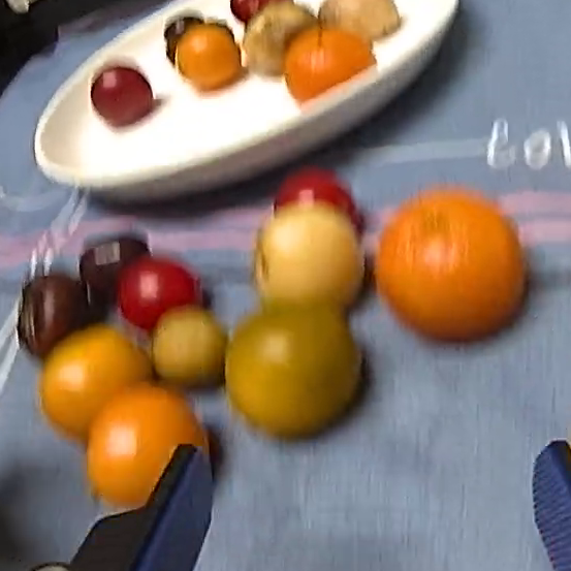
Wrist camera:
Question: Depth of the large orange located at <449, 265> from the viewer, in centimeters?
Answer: 17.5

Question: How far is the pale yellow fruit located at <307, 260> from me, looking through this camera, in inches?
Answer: 7.7

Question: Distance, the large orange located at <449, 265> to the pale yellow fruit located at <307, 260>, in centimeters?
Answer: 4.6

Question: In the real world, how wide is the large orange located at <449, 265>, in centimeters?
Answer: 4.4

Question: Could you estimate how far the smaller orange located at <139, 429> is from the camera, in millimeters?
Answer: 167

